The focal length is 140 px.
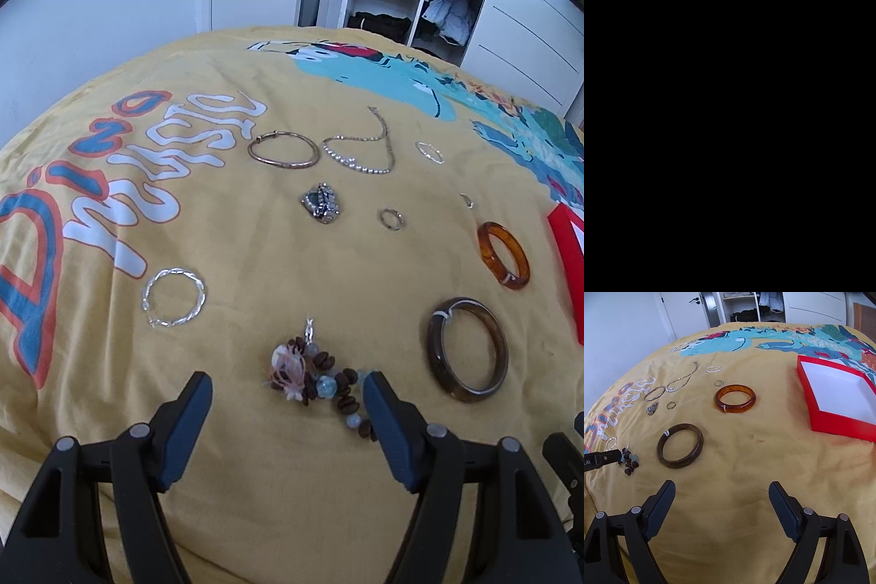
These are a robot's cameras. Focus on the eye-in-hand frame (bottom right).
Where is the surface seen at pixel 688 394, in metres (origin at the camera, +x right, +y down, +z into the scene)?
(-0.089, -0.096, 0.282)

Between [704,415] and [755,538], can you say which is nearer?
[755,538]

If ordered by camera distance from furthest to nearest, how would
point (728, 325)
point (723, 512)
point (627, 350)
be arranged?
point (627, 350) → point (728, 325) → point (723, 512)

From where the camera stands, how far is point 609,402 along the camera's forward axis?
398 mm

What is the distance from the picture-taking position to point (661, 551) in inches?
4.08

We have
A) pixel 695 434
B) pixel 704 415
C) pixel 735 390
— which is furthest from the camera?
pixel 735 390

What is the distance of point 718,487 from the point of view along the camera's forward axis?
0.493 feet

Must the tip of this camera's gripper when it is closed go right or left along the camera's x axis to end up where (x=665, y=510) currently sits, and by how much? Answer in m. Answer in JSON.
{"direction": "left", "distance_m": 0.040}

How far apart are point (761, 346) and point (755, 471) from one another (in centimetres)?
45.1

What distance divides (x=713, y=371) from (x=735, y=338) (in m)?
0.36

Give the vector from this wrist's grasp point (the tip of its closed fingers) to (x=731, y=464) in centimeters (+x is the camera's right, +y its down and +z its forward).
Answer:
(0.8, -1.1, 3.9)

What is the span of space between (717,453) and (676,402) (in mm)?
163

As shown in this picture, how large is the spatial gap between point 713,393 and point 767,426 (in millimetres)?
133

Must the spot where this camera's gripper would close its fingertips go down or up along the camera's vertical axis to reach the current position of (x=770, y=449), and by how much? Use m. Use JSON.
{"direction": "up", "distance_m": 0.029}

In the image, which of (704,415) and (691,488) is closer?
(691,488)

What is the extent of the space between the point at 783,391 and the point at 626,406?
41.0 cm

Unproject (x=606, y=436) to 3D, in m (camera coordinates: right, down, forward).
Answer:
(-0.309, -0.010, 0.244)

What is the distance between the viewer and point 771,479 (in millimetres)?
146

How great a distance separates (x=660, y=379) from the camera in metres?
0.38

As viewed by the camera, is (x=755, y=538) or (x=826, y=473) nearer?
(x=755, y=538)

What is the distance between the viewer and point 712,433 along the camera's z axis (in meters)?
0.20

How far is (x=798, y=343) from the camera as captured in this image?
41.5cm

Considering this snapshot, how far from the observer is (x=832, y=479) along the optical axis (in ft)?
0.42

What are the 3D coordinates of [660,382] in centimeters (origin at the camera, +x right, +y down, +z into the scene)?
(-21.2, -17.8, 36.9)

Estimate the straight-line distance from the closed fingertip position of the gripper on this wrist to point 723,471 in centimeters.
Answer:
3.5

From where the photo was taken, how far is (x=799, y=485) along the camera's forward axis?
5.34 inches

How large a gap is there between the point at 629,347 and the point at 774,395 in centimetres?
201.0
